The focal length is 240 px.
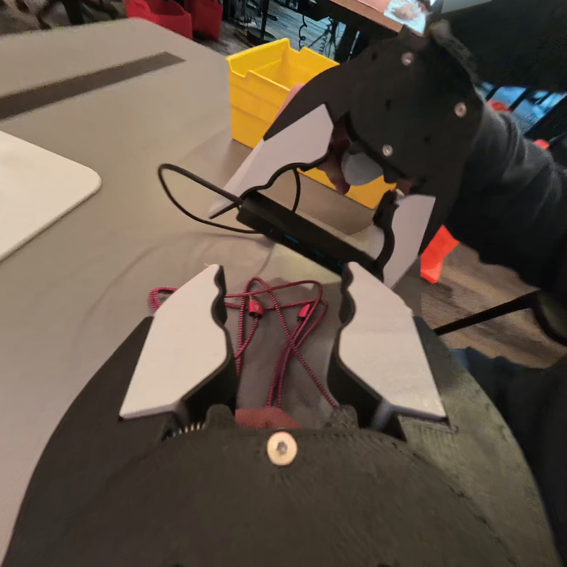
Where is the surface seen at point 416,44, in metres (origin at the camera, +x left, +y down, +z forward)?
(-0.070, -0.126, 0.125)

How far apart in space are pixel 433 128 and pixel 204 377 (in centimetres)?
17.5

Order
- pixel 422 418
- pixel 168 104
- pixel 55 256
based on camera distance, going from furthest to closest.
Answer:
pixel 168 104, pixel 55 256, pixel 422 418

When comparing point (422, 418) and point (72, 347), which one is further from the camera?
point (72, 347)

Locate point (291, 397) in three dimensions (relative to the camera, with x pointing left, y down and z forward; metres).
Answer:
(-0.007, 0.100, 0.208)

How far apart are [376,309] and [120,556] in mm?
88

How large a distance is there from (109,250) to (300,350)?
21.4 centimetres

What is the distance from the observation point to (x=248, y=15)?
126.20 inches

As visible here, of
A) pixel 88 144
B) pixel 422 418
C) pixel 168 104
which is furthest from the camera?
pixel 168 104

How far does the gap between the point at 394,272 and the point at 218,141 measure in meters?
0.36

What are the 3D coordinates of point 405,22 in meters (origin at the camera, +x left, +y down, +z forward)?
(-0.620, -1.325, 1.208)

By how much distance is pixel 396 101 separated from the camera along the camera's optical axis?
0.441ft

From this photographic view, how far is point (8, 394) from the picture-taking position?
0.532ft

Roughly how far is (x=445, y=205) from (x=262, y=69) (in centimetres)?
41.2

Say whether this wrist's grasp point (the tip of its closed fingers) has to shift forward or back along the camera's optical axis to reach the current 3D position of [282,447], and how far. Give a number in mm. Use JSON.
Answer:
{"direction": "back", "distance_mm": 91}

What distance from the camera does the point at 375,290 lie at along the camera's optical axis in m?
0.10

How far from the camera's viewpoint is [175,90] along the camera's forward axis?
0.44 metres

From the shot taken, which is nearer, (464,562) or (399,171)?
(464,562)

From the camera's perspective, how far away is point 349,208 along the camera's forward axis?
1.241 feet

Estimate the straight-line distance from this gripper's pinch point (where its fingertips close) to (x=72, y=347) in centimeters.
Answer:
18.1

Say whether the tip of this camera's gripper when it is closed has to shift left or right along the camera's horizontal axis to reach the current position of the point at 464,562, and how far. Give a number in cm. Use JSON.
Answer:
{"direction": "right", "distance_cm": 2.7}

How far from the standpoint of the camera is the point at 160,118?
37.9 cm

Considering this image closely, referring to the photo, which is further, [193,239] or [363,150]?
[193,239]

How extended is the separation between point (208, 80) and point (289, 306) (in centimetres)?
52.9

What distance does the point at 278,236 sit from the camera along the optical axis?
153 mm

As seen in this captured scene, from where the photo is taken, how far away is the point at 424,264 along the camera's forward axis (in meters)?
1.39

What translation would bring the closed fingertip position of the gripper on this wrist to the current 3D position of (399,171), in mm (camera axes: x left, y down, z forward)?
(-73, -60, 7)
